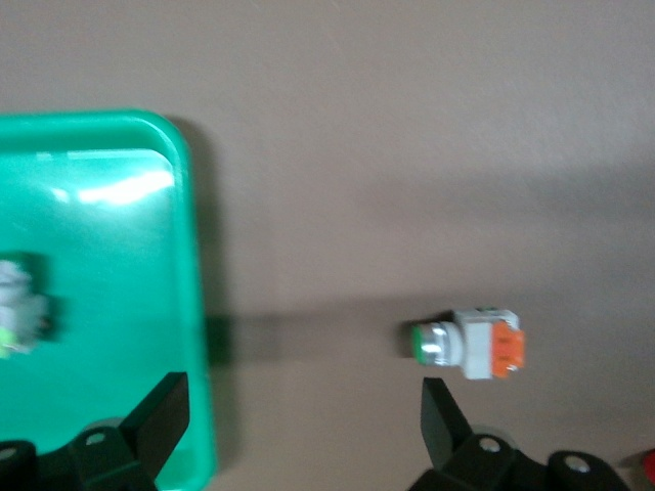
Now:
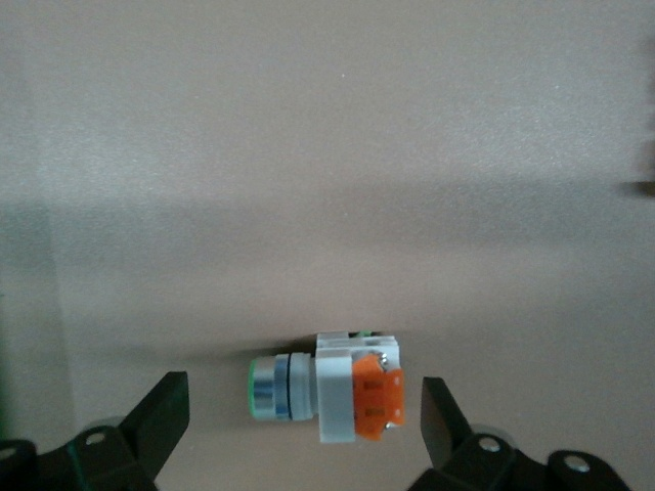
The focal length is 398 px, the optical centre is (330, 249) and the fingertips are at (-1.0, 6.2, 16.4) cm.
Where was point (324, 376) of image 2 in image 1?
[472, 335]
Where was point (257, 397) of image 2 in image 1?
[423, 350]
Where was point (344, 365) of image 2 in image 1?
[485, 328]
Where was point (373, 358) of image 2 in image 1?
[503, 323]
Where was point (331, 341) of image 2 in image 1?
[467, 313]
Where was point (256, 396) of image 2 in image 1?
[422, 350]
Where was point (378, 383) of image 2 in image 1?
[507, 339]
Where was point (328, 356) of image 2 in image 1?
[472, 322]
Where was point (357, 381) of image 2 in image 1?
[494, 337]
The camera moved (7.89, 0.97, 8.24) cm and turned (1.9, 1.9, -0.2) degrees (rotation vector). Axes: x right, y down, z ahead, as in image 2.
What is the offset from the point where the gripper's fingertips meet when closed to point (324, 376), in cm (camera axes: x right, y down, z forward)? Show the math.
In image 1: (472, 335)
Lens distortion: small
Corrected for the turn = (472, 335) rotated by (-1.9, -1.9, 0.2) degrees = (458, 348)
Disparity in x = 458 - 324 = 134 px
Pixels from centre = 458 - 330 = 128 px
Depth = (focal length * move right - pixels from centre * move ahead) / disparity = (398 * 7.89 - 128 * 8.24) / 134 = (3140.22 - 1054.72) / 134 = 2085.5 / 134 = 15.6 cm
Right of the camera = (x - centre x) * depth / focal length = (324 - 330) * 15.6 / 398 = -0.2 cm
Down from the camera = (y - centre y) * depth / focal length = (376 - 249) * 15.6 / 398 = 5.0 cm
Offset = (right, down, depth) - fingertips = (-0.2, 5.0, 15.6) - (-1.0, 6.2, 16.4) = (0.8, -1.2, -0.8) cm
Between the fingers? maybe
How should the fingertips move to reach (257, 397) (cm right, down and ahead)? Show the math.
In image 1: (423, 350)
Lens distortion: small
Corrected for the turn = (423, 350) rotated by (-1.9, -1.9, 0.2) degrees = (410, 364)
Disparity in x = 410 - 257 = 153 px
Pixels from centre = 410 - 330 = 80 px
Depth = (focal length * move right - pixels from centre * move ahead) / disparity = (398 * 7.89 - 80 * 8.24) / 153 = (3140.22 - 659.2) / 153 = 2481.02 / 153 = 16.2 cm
Right of the camera = (x - centre x) * depth / focal length = (257 - 330) * 16.2 / 398 = -3.0 cm
Down from the camera = (y - centre y) * depth / focal length = (397 - 249) * 16.2 / 398 = 6.0 cm
Offset = (right, down, depth) - fingertips = (-3.0, 6.0, 16.2) - (-1.0, 6.2, 16.4) = (-2.0, -0.2, -0.2) cm
Between the fingers? yes
